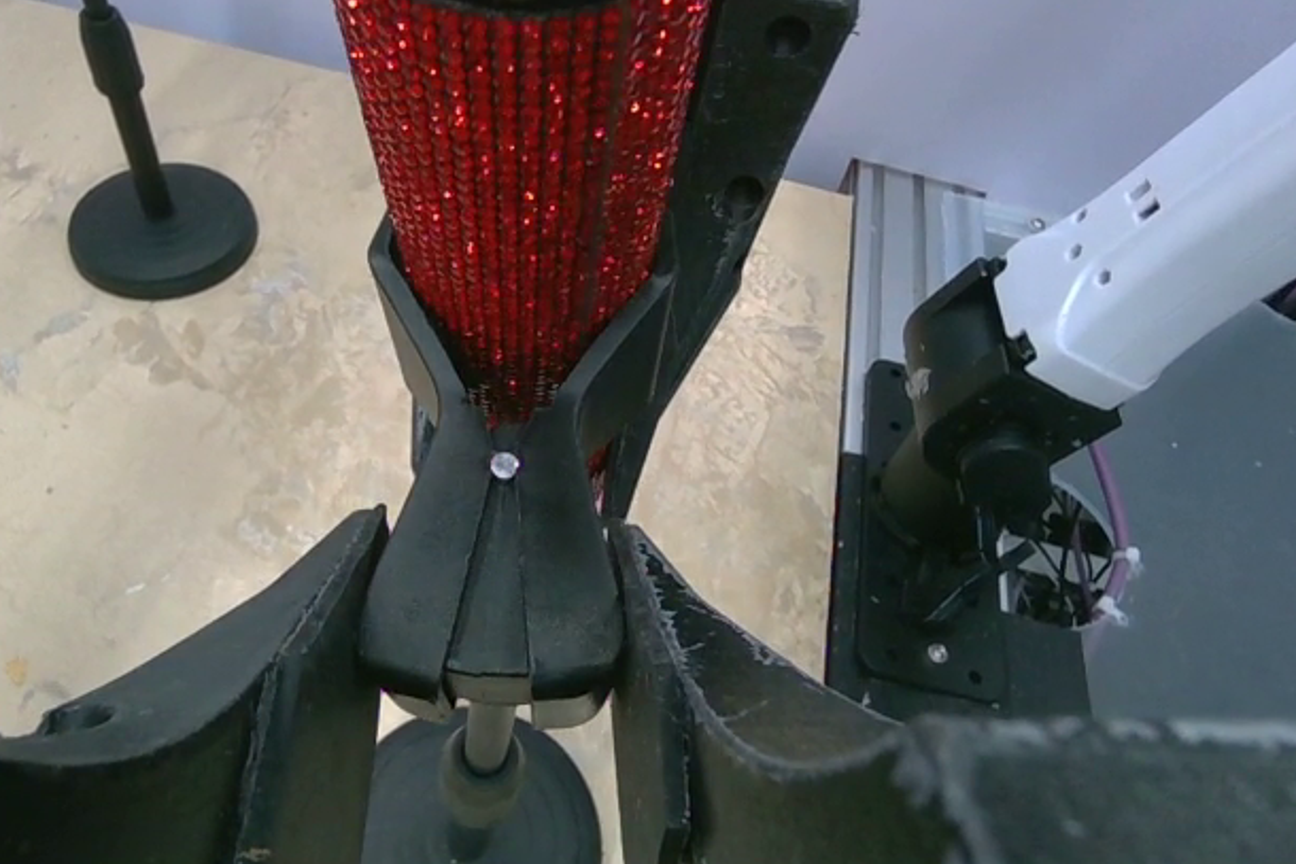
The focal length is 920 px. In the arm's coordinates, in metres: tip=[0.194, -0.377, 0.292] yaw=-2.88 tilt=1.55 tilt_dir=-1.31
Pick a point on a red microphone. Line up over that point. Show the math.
Red microphone: pixel (534, 149)
Going straight down, the gripper lands: below the picture
Error right in the picture ≈ 0.001 m
Error up in the picture ≈ 0.015 m
Picture right, in the arm's axes = (cos(yaw), sin(yaw)) = (cos(-2.88), sin(-2.88)) = (-0.966, -0.259)
Picture up, in the arm's axes = (-sin(yaw), cos(yaw)) = (0.259, -0.966)
Move = error right × picture right + error up × picture up = 0.001 × (-0.966, -0.259) + 0.015 × (0.259, -0.966) = (0.003, -0.015) m
Target = tip + move = (0.194, -0.377) + (0.003, -0.015) = (0.197, -0.392) m
Distance to move = √(0.003² + (-0.015)²) = 0.015 m
Lined up before the move (within 0.02 m)? 0.015 < 0.02, so yes
